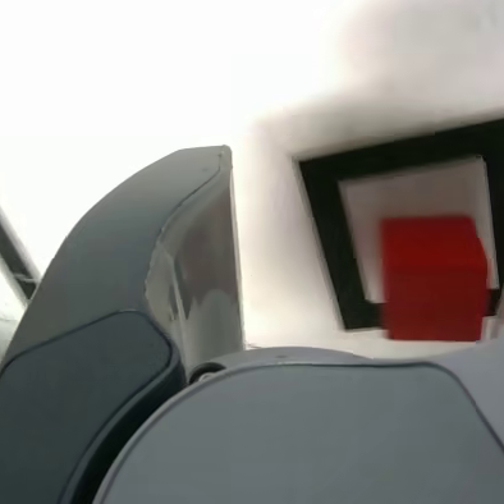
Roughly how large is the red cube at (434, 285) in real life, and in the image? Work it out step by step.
Physical size ~ 5.4 cm
Edges: (432, 218), (436, 339)
Apparent size = sqrt((436 - 432)**2 + (339 - 218)**2) = 121 px
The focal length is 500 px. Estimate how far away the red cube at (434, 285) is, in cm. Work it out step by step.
Distance = focal length * physical size / apparent size = 500 * 5.4 / 121 = 22.3 cm
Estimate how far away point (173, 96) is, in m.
0.23
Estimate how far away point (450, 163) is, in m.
0.22
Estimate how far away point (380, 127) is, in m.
0.22
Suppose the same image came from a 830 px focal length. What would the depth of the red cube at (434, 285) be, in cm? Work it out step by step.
Distance = focal length * physical size / apparent size = 830 * 5.4 / 121 = 37.0 cm
